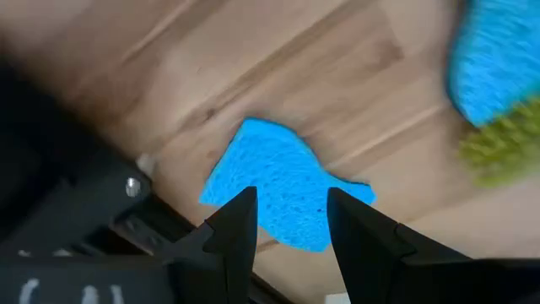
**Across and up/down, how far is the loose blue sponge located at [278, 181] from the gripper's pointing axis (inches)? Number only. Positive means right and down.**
(-0.2, 1.0)

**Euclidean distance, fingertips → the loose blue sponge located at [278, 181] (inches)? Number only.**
3.0

